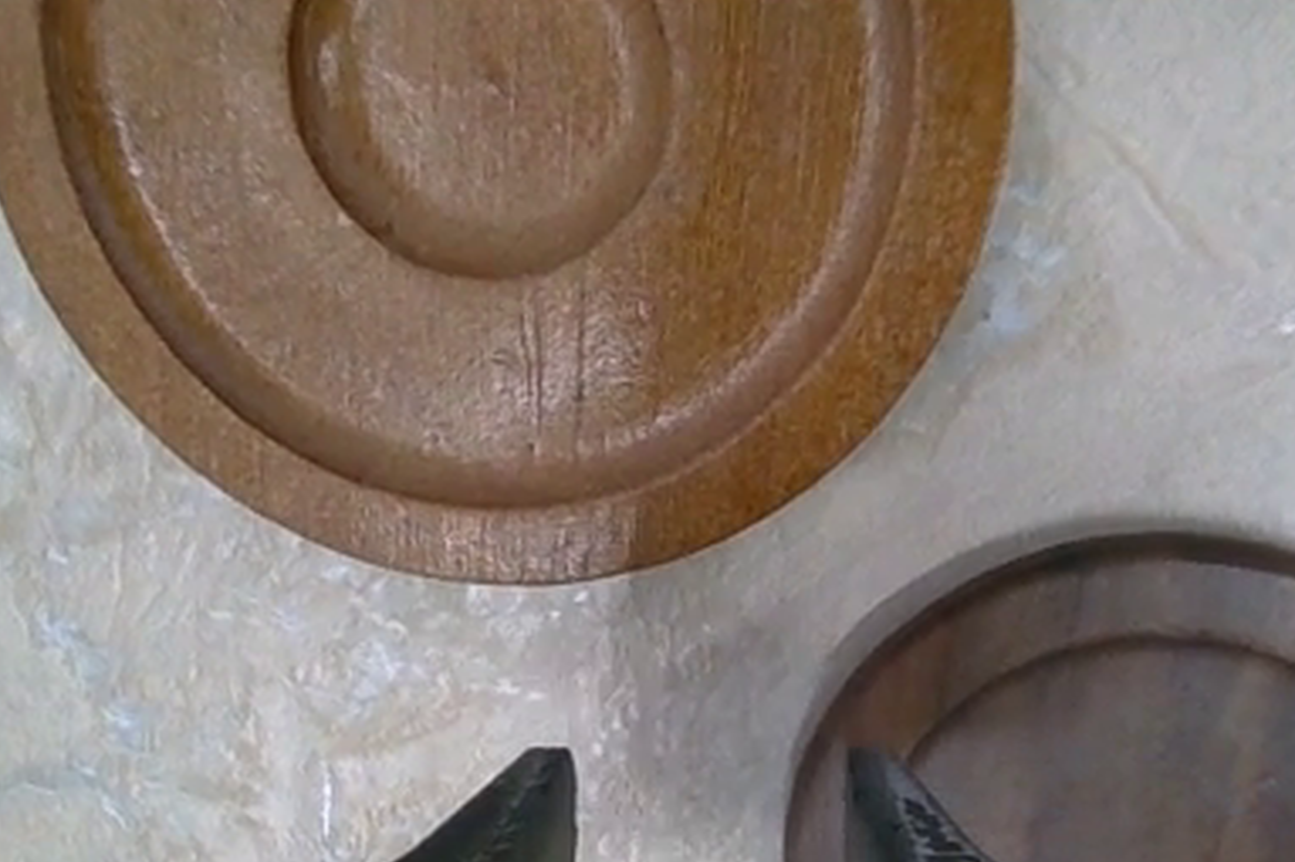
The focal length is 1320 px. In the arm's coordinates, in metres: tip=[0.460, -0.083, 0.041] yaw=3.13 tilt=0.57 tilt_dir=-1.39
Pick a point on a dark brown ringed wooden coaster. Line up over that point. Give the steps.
Dark brown ringed wooden coaster: at (1212, 745)
Where the gripper would land: (731, 715)
Offset right in the image ≈ 0.058 m
Offset up in the image ≈ 0.001 m
Image right, in the arm's axes = (cos(yaw), sin(yaw)) = (cos(3.13), sin(3.13)) = (-1.000, 0.012)
Image up, in the arm's axes = (-sin(yaw), cos(yaw)) = (-0.012, -1.000)
Move = offset right · image right + offset up · image up = 0.058 · (-1.000, 0.012) + 0.001 · (-0.012, -1.000) = (-0.058, 0.000) m
New position = tip + move = (0.460, -0.083) + (-0.058, 0.000) = (0.402, -0.083) m
Length of the move = √((-0.058)² + 0.000²) = 0.058 m
Lined up to begin with (within 0.02 m)? 0.058 ≥ 0.02, so no
